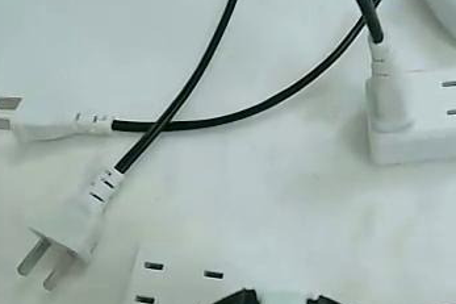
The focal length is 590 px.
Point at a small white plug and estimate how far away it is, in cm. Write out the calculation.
Location: (33, 120)
Endpoints: (47, 139), (48, 99)
Size in pixels = √((48 − 47)² + (139 − 99)²) = 40 px
True size ≈ 1.8 cm
Depth = focal length × true size ÷ size in pixels = 590 × 1.8 ÷ 40 = 26.6 cm
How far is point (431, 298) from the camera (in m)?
0.213
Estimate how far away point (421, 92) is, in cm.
22.0
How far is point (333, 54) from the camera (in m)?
0.252
